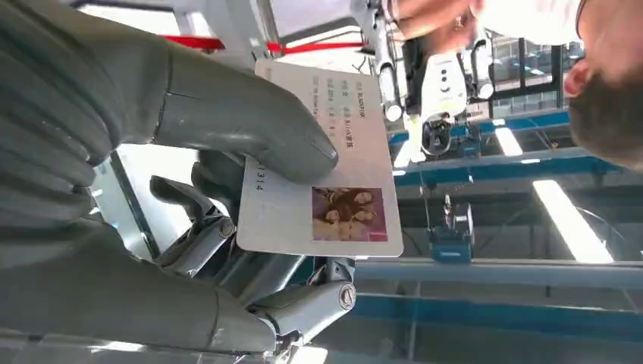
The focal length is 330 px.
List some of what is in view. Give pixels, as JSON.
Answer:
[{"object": "ID card", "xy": [352, 168]}]

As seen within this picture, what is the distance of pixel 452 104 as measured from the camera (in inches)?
75.12
